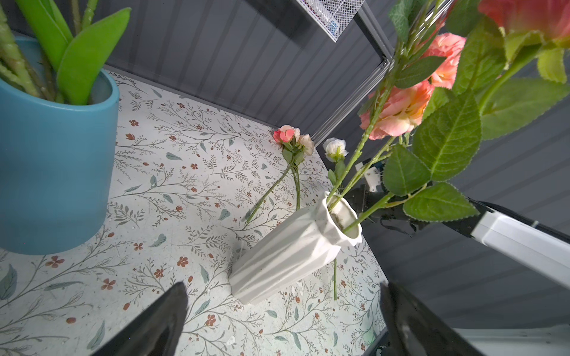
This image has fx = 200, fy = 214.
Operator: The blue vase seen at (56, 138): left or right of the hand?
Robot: left
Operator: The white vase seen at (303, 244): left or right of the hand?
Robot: right
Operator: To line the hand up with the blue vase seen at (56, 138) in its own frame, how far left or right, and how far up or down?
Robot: left by 16.9 cm, then up by 4.6 cm
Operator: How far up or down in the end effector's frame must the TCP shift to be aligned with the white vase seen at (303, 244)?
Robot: down by 9.4 cm
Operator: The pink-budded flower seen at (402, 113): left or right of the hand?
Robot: right
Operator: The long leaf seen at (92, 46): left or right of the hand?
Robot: left
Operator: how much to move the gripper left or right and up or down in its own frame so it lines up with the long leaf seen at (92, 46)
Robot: left by 13.9 cm, then up by 10.3 cm
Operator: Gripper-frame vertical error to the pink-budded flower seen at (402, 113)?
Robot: up by 5.2 cm
